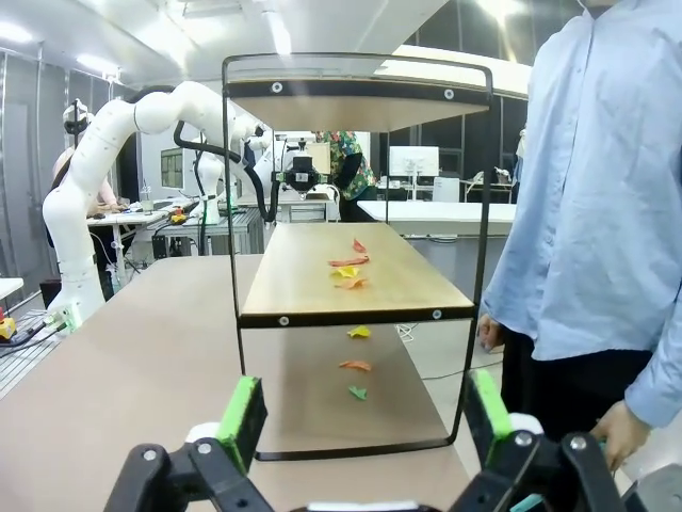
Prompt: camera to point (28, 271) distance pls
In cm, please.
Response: Point (28, 271) sits about 289 centimetres away.

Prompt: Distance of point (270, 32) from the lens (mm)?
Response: 3403 millimetres or so.

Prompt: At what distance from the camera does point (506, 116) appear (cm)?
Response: Its depth is about 463 centimetres.

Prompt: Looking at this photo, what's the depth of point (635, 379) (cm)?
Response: Estimated at 39 centimetres.

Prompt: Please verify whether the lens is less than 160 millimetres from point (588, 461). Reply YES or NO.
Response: YES

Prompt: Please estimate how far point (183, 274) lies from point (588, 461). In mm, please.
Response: Somewhere around 942 millimetres.

